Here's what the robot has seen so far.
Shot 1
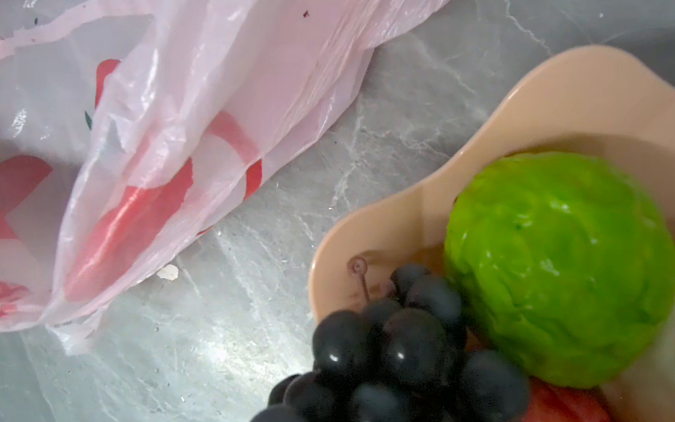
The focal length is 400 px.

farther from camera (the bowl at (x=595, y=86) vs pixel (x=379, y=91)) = Pixel (x=379, y=91)
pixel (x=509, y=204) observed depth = 114mm
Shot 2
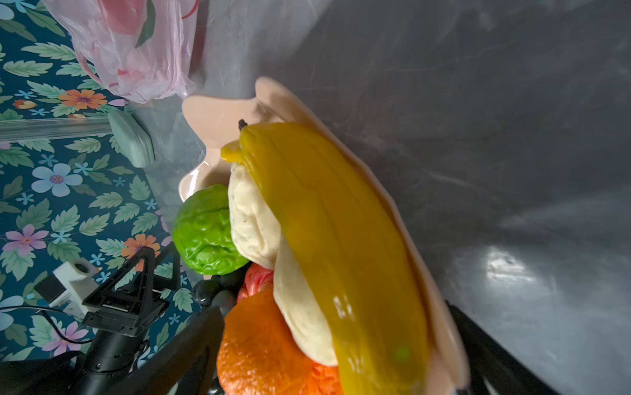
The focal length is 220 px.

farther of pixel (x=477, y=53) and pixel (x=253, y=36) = Pixel (x=253, y=36)
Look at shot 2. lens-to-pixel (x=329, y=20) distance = 139mm
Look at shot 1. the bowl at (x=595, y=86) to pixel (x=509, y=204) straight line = 49mm
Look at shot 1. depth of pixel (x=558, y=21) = 188mm
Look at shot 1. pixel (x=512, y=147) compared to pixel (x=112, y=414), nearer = Pixel (x=512, y=147)
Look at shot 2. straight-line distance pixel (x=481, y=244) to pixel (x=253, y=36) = 221mm
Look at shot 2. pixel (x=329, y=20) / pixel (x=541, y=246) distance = 161mm
